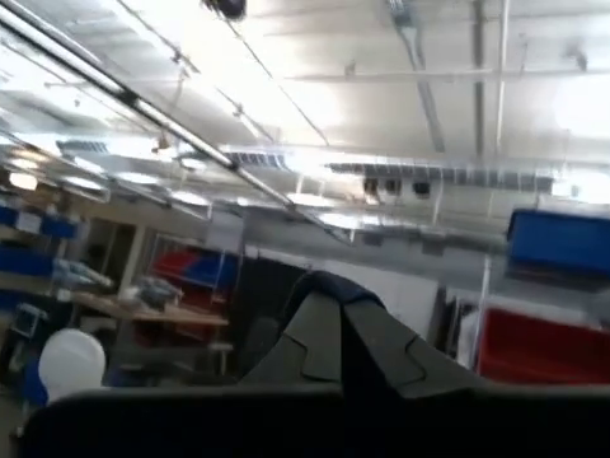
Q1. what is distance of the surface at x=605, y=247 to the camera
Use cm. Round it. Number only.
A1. 169

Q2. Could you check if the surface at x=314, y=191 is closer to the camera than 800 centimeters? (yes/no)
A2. yes

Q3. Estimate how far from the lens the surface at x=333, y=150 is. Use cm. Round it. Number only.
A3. 374

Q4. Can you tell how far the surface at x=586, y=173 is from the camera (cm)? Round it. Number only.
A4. 298

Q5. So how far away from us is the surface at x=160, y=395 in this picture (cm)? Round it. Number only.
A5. 4

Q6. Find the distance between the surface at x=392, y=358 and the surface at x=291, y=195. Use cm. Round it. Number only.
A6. 431

